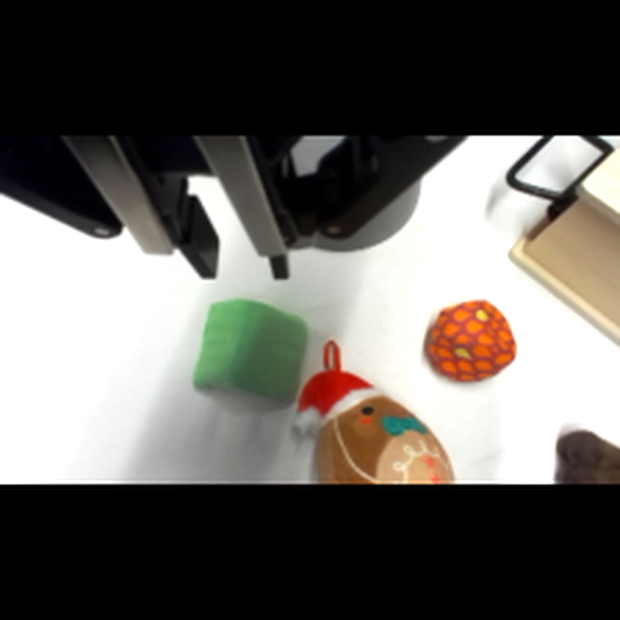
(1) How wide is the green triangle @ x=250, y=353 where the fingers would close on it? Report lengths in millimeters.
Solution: 91
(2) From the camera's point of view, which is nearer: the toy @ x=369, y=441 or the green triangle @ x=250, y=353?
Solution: toy
